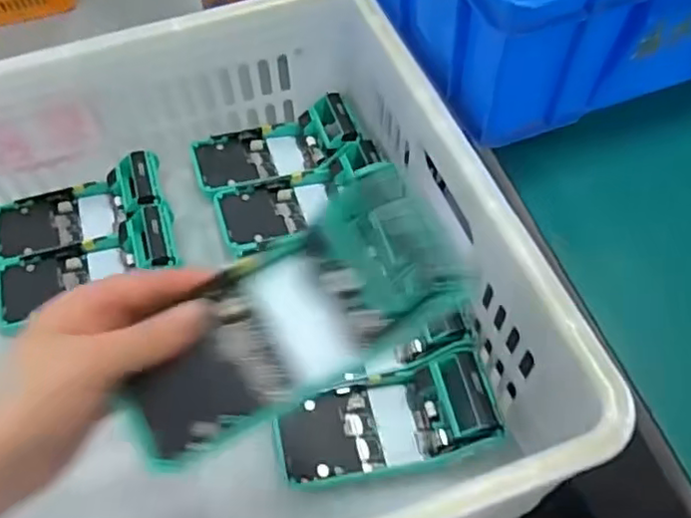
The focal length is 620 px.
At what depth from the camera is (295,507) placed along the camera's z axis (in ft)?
1.67

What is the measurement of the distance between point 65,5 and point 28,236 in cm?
166.6

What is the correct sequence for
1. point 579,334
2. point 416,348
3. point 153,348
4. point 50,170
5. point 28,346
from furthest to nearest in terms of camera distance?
point 50,170
point 416,348
point 579,334
point 153,348
point 28,346

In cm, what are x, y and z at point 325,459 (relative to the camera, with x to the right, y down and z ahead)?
(-1.6, 15.5, 48.0)

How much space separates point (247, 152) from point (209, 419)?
40.7cm

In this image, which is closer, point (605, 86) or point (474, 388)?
point (474, 388)

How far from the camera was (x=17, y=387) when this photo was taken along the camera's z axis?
0.27 meters

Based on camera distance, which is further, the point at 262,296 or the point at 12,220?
the point at 12,220

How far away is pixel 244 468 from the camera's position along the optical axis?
0.51 m

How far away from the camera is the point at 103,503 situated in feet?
1.58

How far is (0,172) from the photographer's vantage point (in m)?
0.60

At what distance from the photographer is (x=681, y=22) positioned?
1.669 feet

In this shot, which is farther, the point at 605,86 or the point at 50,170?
the point at 50,170

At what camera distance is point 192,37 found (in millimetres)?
549

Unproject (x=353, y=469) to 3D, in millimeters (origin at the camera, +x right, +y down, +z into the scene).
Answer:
(6, 162, 478)

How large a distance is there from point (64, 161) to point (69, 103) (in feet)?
0.24

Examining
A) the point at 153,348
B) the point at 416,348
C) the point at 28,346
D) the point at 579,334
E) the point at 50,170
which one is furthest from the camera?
the point at 50,170

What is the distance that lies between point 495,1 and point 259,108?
28.4 centimetres

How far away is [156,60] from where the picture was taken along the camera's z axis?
557mm

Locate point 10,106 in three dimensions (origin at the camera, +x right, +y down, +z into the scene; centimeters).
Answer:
(-29.9, -13.7, 54.9)

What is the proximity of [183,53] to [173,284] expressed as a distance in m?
0.32

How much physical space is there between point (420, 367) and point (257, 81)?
31.9cm

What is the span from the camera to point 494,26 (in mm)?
448
